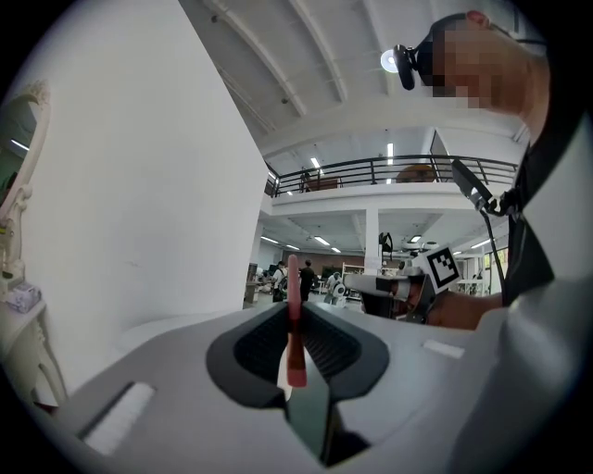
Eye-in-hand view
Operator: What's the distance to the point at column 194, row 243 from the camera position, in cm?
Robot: 71.1 cm.
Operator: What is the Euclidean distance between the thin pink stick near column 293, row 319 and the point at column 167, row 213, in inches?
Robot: 33.0 in.
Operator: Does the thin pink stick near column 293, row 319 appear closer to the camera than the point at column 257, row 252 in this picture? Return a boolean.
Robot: True
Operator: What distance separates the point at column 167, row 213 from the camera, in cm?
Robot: 57.2 cm.
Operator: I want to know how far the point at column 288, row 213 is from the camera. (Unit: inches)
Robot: 127.2 in.
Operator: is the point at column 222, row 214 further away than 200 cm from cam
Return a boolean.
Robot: False
